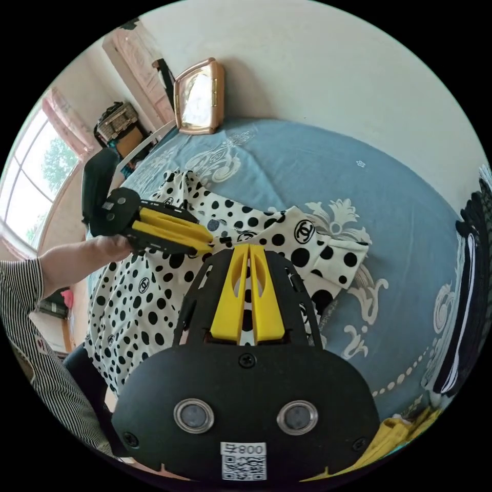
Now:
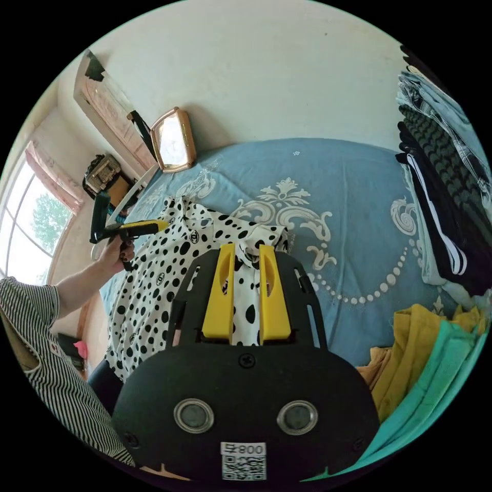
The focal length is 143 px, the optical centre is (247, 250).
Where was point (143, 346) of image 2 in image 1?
[121, 356]
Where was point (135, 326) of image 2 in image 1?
[113, 327]
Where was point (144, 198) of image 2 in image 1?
[151, 159]
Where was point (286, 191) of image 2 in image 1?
[342, 222]
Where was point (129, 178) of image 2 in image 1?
[145, 130]
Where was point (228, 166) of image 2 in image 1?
[262, 146]
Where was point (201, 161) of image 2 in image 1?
[227, 128]
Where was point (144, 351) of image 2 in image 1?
[121, 361]
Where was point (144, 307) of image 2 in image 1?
[124, 311]
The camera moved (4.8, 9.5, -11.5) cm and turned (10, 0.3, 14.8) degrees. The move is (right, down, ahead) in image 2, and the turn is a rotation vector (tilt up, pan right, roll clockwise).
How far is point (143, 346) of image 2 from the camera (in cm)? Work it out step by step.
Same point in image 1: (121, 356)
Lens distortion: too large to triangulate
Depth ≈ 25.1 cm
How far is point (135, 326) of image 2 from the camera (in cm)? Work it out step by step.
Same point in image 1: (113, 327)
Lens distortion: too large to triangulate
Depth ≈ 30.0 cm
